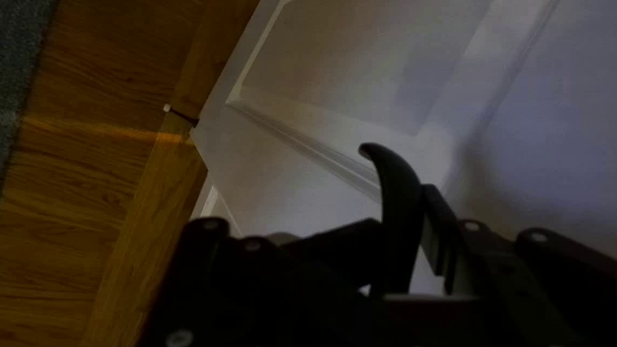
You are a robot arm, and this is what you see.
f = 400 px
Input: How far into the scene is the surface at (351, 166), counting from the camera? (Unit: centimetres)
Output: roughly 29.0cm
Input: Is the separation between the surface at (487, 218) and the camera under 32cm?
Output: yes
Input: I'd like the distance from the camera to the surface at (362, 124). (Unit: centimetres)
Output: roughly 29.9cm
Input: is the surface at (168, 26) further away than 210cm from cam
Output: no
